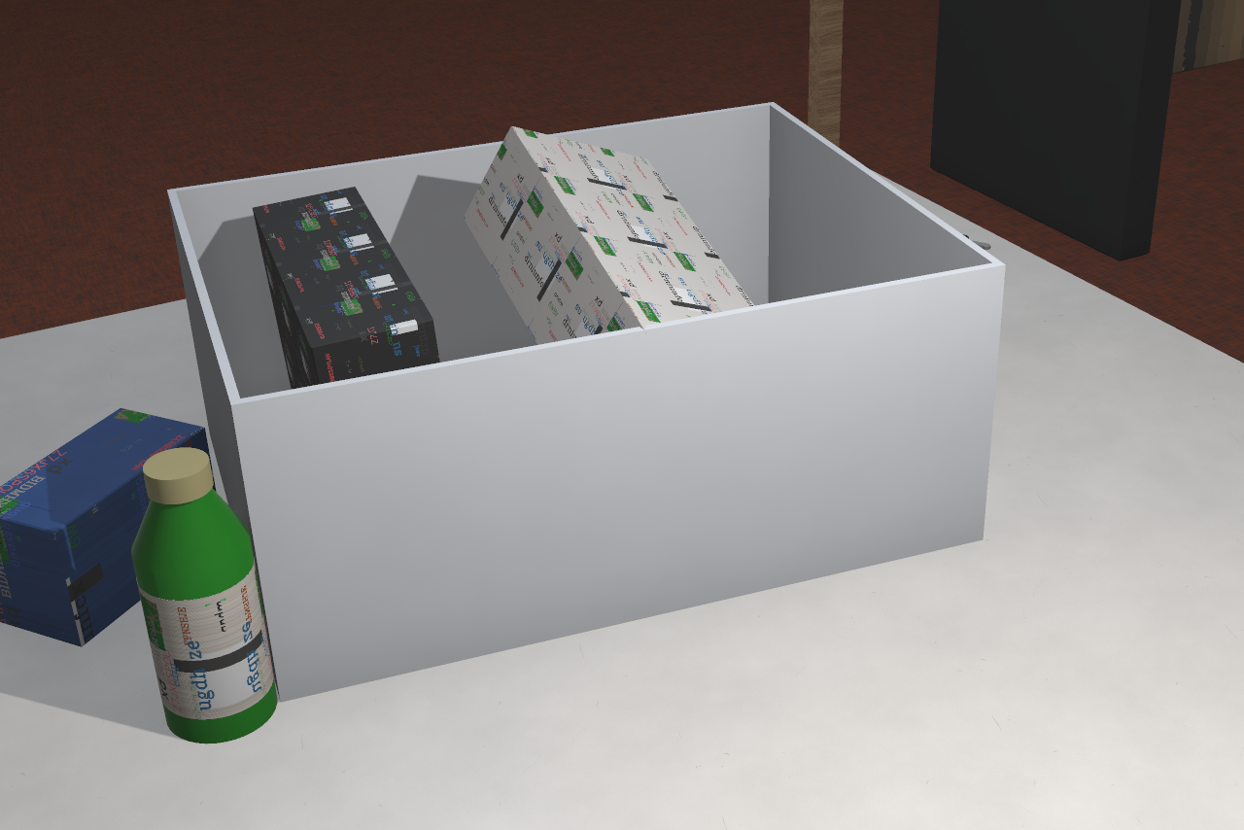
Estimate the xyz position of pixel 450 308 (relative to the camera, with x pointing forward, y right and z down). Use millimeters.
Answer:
(1098, -114, -70)

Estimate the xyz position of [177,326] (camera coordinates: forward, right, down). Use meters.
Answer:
(1.237, -0.332, -0.066)

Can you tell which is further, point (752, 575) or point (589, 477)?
point (752, 575)

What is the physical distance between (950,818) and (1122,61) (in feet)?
7.803

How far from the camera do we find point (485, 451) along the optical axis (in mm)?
810

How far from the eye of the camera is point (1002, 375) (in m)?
1.121

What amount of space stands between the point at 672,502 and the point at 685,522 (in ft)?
0.051

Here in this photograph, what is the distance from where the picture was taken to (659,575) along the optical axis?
2.885 feet

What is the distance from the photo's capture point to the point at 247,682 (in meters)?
0.803

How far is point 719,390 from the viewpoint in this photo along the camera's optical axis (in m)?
0.839

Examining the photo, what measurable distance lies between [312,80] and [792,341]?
11.570 feet

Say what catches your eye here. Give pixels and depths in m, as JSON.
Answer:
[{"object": "box", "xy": [82, 526], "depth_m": 0.865}]

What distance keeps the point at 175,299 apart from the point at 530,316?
2249 mm

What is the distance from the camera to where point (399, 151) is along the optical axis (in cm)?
367.0

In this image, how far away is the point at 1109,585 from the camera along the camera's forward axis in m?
0.901

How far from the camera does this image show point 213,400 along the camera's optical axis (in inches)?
36.74

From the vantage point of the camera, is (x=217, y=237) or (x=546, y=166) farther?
(x=217, y=237)

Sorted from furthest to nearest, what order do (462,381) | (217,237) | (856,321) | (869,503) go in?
(217,237)
(869,503)
(856,321)
(462,381)
